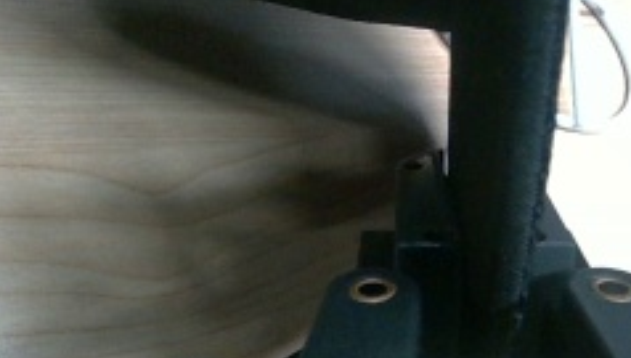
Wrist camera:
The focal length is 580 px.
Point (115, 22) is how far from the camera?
19 cm.
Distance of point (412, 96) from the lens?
22 cm.
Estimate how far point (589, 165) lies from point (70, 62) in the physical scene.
20 cm.
